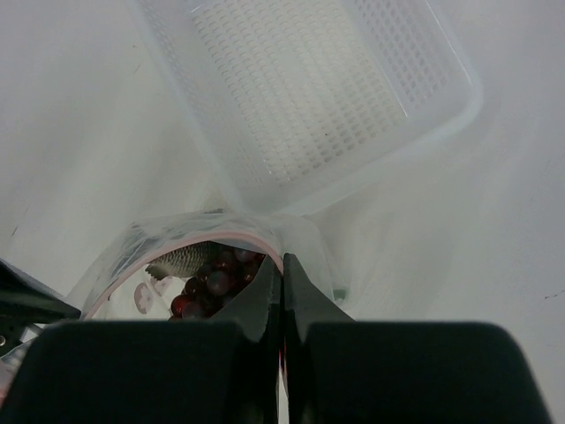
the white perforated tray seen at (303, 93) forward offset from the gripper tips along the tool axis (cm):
31.4
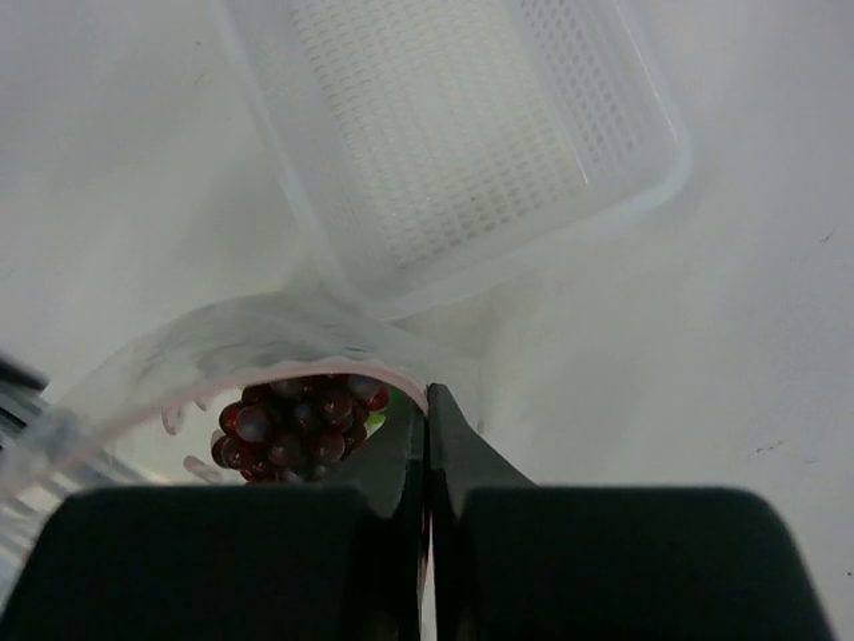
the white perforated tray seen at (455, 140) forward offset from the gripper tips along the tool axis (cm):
33.3
